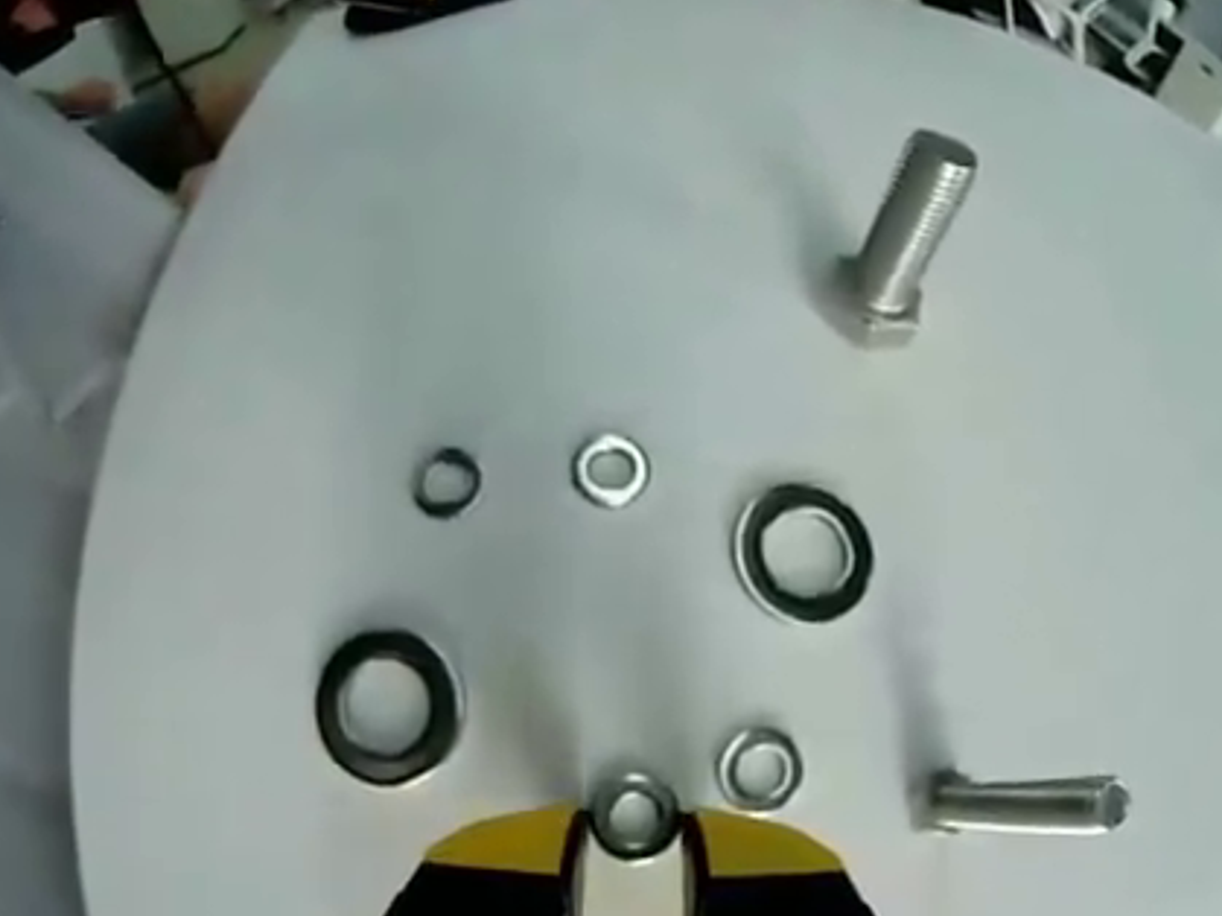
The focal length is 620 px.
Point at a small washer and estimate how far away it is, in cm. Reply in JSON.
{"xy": [605, 444], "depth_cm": 15.3}
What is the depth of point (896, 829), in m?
0.118
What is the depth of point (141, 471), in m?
0.154
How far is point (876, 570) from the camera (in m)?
0.141
